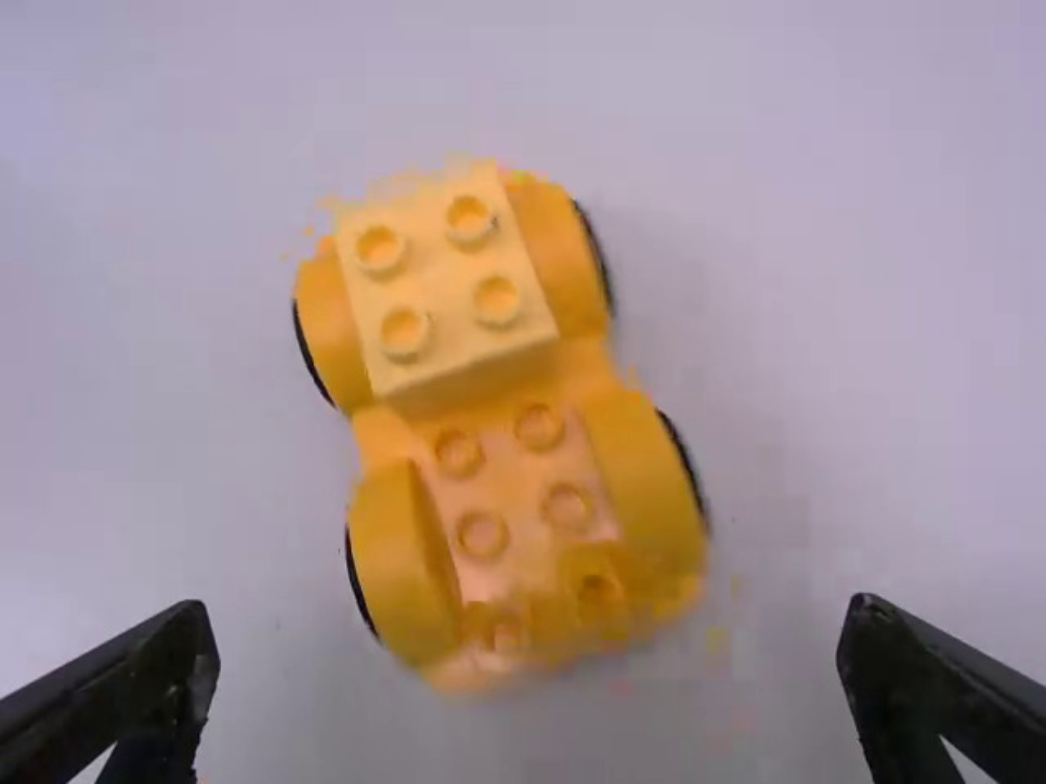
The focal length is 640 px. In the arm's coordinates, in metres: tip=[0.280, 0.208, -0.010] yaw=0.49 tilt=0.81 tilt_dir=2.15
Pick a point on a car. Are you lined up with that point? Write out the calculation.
Car: pixel (515, 530)
Going straight down, the gripper lands at: (536, 634)
Offset right in the image ~ -0.003 m
Offset up in the image ~ 0.018 m
Image right, in the arm's axes = (cos(yaw), sin(yaw)) = (cos(0.49), sin(0.49)) = (0.882, 0.471)
Image up, in the arm's axes = (-sin(yaw), cos(yaw)) = (-0.471, 0.882)
Move = offset right * image right + offset up * image up = -0.003 * (0.882, 0.471) + 0.018 * (-0.471, 0.882) = (-0.011, 0.014) m
Target = tip + move = (0.280, 0.208) + (-0.011, 0.014) = (0.269, 0.222) m
Length of the move = sqrt((-0.011)**2 + 0.014**2) = 0.018 m
Lined up (within 0.02 m)? 0.018 < 0.02, so yes
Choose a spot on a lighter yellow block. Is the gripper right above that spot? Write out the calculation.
Lighter yellow block: pixel (438, 283)
Going straight down, the gripper lands at: (536, 634)
Offset right in the image ~ -0.014 m
Offset up in the image ~ 0.055 m
Image right, in the arm's axes = (cos(yaw), sin(yaw)) = (cos(0.49), sin(0.49)) = (0.882, 0.471)
Image up, in the arm's axes = (-sin(yaw), cos(yaw)) = (-0.471, 0.882)
Move = offset right * image right + offset up * image up = -0.014 * (0.882, 0.471) + 0.055 * (-0.471, 0.882) = (-0.038, 0.042) m
Target = tip + move = (0.280, 0.208) + (-0.038, 0.042) = (0.242, 0.250) m
Length of the move = sqrt((-0.038)**2 + 0.042**2) = 0.057 m
Lined up (within 0.02 m)? 0.057 >= 0.02, so no
